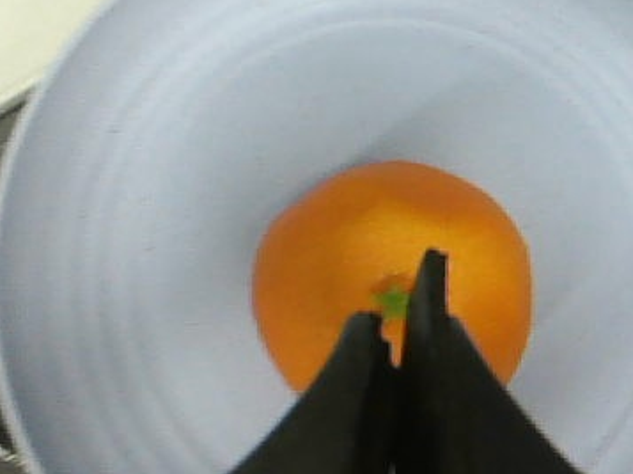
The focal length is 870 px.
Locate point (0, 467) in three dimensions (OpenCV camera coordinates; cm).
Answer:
(-8.8, 6.4, 26.3)

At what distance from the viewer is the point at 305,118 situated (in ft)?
0.910

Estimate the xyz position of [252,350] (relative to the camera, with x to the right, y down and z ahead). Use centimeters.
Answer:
(-1.9, 3.4, 26.8)

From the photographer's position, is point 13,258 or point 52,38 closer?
point 13,258

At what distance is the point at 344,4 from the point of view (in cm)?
27.4

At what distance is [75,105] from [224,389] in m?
0.093

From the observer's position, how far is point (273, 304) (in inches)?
8.60

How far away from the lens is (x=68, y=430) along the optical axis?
9.61 inches

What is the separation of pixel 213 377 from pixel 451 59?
12.3cm

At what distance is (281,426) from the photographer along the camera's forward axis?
0.302 ft

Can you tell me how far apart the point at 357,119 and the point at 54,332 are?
0.355 ft

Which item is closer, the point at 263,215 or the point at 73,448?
the point at 73,448

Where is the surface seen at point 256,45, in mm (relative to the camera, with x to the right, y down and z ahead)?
(-19, -60, 274)

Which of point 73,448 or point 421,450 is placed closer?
point 421,450

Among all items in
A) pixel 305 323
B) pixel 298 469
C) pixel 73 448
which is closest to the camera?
pixel 298 469

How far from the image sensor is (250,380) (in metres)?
0.267

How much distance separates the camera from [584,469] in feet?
0.836

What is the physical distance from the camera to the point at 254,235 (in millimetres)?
274

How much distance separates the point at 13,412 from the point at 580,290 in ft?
0.536

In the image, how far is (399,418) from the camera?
0.396ft

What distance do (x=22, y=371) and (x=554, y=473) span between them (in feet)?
0.624

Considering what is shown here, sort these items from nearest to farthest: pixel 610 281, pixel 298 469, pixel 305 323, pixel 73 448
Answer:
pixel 298 469, pixel 305 323, pixel 73 448, pixel 610 281

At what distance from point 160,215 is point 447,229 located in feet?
0.326
